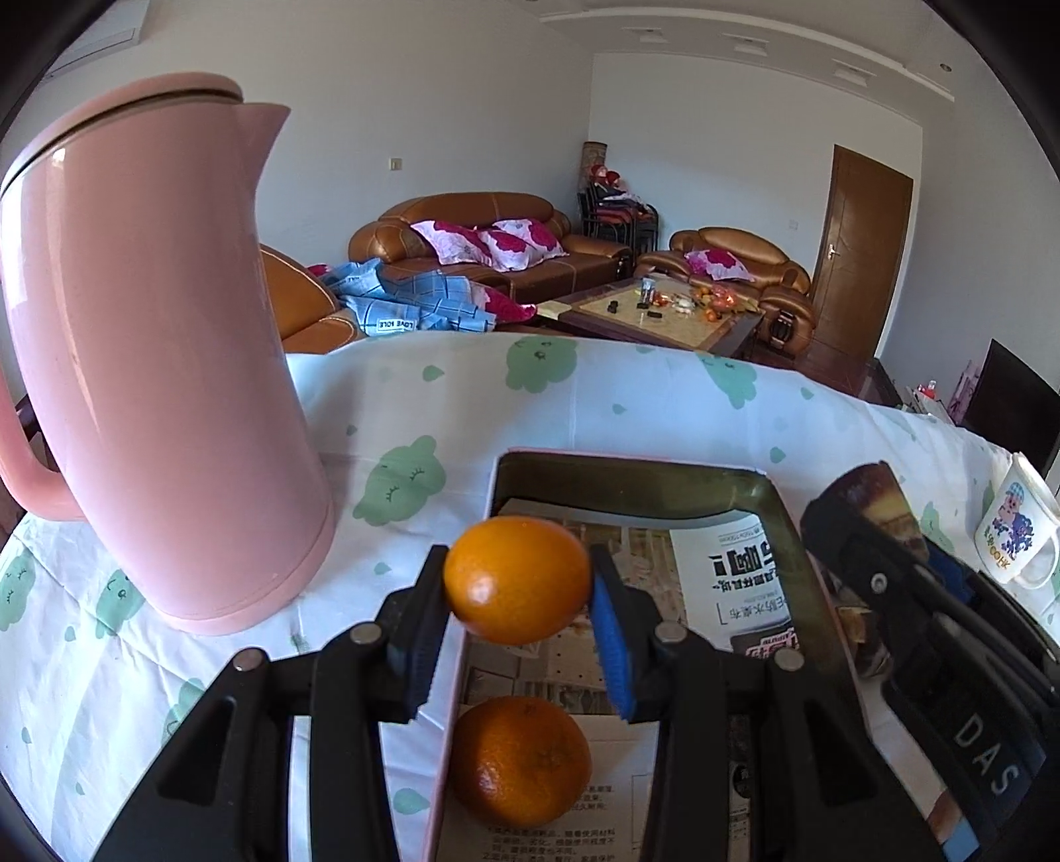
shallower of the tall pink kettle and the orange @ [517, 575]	the orange
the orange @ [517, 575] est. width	1.5 inches
